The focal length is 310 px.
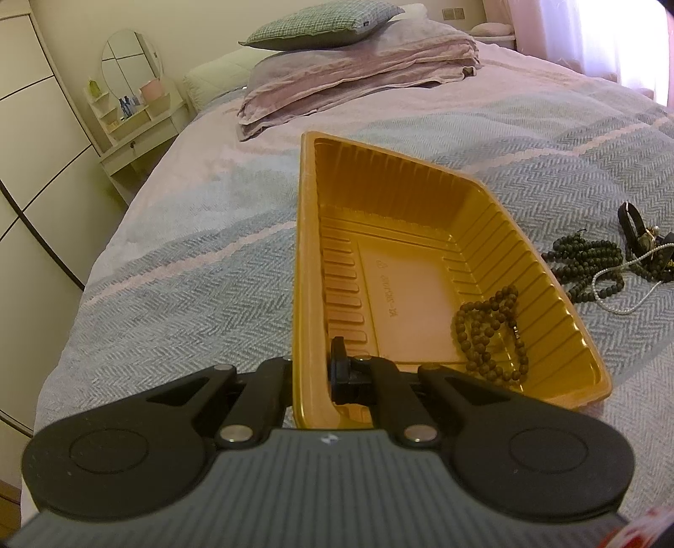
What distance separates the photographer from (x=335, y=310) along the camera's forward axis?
0.698 ft

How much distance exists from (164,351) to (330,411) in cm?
31.1

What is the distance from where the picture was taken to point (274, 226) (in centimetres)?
43.1

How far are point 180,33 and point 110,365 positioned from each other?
1.94 metres

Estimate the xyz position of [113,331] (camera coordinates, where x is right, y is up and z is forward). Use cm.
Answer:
(-32.7, -9.4, 38.8)

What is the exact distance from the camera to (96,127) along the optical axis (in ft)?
4.83

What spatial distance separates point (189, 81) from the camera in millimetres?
1440

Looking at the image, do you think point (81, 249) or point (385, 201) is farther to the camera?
point (81, 249)

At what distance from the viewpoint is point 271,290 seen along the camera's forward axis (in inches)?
13.57

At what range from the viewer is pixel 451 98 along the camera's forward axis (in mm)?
621

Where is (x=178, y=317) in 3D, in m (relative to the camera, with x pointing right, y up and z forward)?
(-0.193, -0.061, 0.368)

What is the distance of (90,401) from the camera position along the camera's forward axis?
29.6 cm

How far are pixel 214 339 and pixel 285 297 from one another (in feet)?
0.31

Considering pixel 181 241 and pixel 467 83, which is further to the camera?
pixel 467 83

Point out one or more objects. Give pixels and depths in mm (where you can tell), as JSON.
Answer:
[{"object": "bed", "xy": [177, 269], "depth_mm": 436}, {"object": "small vanity", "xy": [135, 126], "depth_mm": 1540}, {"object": "orange tray", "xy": [560, 290], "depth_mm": 188}, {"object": "oval mirror", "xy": [130, 63]}]

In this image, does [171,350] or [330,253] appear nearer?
[330,253]

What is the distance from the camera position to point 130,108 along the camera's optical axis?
1.49 metres

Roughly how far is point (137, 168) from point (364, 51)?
64.44 inches
